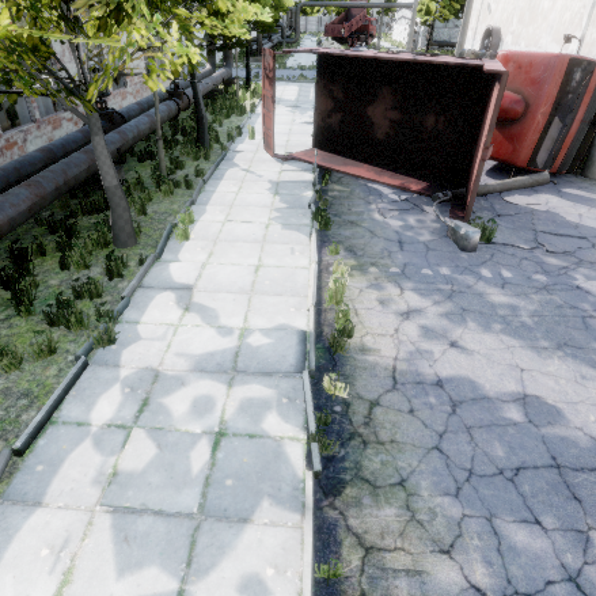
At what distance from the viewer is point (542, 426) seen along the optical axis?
521 centimetres

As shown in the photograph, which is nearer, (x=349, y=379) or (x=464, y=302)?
(x=349, y=379)

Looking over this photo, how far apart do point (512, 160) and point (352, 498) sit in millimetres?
11505

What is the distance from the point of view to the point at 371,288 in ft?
25.3

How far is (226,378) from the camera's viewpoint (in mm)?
5662

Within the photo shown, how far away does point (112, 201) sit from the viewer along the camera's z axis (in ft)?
27.1

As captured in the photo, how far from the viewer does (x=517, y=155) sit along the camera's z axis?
1246 centimetres

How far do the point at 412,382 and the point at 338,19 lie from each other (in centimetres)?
7264

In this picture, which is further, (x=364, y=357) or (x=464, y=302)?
(x=464, y=302)

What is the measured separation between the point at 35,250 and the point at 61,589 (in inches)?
256

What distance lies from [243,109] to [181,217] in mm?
13250

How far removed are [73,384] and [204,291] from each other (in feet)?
8.74

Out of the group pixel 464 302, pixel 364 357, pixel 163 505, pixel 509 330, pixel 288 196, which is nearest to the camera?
pixel 163 505

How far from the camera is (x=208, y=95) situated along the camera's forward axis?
24014 mm

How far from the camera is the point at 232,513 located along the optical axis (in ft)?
13.5

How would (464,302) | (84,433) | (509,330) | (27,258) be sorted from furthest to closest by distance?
(27,258), (464,302), (509,330), (84,433)

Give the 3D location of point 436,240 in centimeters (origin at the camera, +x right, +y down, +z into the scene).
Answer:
(294, -122, 945)

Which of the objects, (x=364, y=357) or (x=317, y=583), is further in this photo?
(x=364, y=357)

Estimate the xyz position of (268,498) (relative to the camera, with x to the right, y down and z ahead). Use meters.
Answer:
(-0.30, 1.99, 4.26)

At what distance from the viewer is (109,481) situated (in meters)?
4.33

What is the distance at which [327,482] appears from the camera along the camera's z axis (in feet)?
14.6

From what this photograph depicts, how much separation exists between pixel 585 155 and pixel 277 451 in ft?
45.3

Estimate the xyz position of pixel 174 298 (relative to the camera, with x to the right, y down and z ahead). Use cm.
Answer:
(-209, 0, 721)
